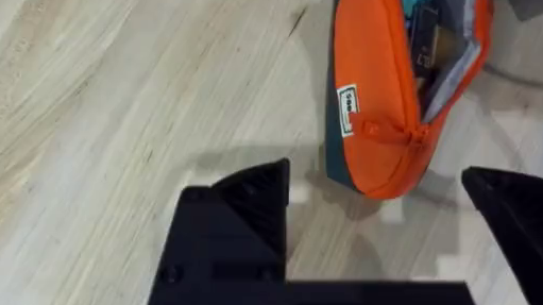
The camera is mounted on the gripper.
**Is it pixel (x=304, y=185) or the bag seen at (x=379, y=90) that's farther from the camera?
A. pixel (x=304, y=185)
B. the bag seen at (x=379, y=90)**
A

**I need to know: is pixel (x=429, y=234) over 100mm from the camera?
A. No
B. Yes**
B

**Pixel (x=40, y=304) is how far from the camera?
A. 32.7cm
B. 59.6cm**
A

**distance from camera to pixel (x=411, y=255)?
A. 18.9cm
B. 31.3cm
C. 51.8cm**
B

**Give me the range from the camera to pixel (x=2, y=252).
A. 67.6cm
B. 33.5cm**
B

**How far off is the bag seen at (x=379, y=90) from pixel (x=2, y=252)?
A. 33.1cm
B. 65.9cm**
A

